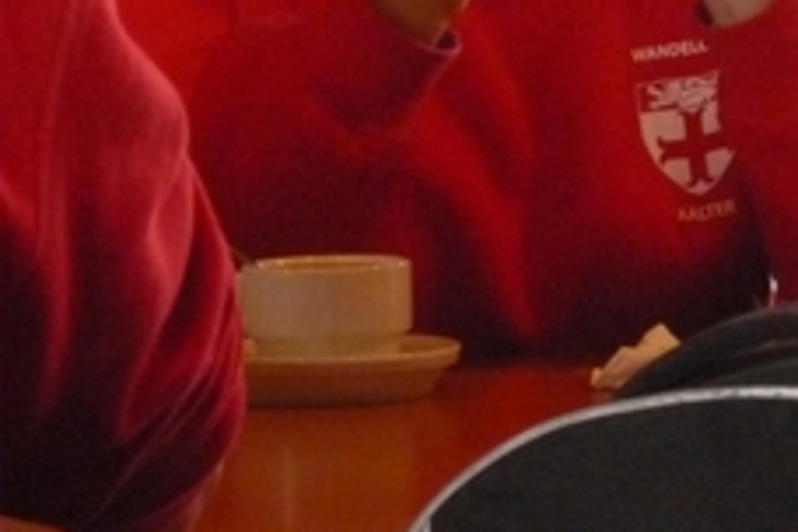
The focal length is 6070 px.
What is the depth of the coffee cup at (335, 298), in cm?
285.0
